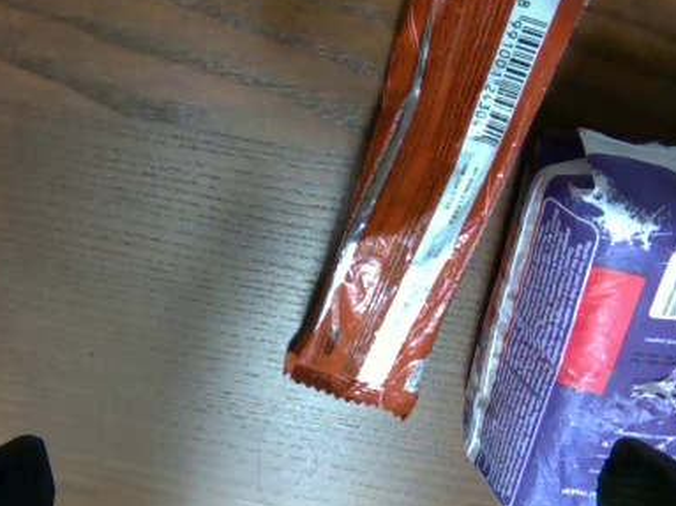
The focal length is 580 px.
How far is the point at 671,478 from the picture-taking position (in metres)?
0.08

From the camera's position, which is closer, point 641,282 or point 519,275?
point 641,282

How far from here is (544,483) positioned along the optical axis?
7.05 inches

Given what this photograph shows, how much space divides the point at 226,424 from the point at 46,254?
0.10 m

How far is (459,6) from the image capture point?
14.4 centimetres

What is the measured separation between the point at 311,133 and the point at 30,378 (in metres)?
0.16

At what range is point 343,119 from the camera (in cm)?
18.2

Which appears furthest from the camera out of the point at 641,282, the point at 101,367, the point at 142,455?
the point at 142,455

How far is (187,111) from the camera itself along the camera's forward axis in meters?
0.18

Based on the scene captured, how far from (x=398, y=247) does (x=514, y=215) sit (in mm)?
38

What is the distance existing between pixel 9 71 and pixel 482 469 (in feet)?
0.67

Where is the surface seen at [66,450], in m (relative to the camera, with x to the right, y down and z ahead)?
(-0.124, 0.090, 0.254)

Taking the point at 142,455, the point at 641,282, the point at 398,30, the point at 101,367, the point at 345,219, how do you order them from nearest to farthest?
the point at 641,282 → the point at 398,30 → the point at 345,219 → the point at 101,367 → the point at 142,455

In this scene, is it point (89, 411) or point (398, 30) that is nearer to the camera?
point (398, 30)

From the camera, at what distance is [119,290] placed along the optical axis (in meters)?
0.21

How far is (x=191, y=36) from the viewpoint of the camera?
0.560ft

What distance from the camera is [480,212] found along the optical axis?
0.535 feet

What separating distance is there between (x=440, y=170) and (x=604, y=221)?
0.144 feet

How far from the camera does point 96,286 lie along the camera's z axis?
21.2 centimetres

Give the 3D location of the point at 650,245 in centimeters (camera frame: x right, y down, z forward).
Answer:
(7.5, -0.2, 13.8)

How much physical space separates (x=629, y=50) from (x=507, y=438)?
0.12 meters

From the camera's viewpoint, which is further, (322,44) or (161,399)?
(161,399)

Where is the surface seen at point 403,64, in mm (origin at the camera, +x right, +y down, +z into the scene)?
(18, -54, 165)
